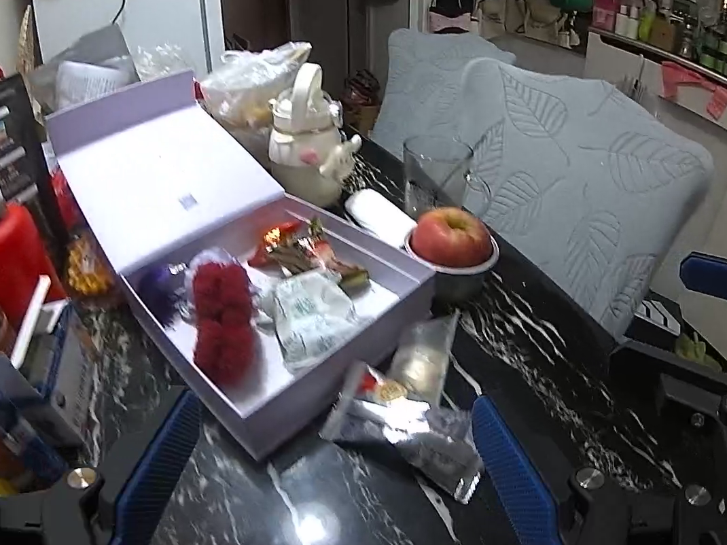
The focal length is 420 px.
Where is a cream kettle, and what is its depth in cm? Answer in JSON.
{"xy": [309, 138], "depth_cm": 49.4}
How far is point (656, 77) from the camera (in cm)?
103.8
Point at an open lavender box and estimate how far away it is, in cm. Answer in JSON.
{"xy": [280, 418], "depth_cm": 28.8}
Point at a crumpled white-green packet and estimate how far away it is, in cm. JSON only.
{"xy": [313, 319], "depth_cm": 35.4}
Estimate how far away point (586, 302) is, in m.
0.503
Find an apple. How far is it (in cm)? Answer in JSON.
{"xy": [452, 234], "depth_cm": 37.8}
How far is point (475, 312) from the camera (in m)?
0.410
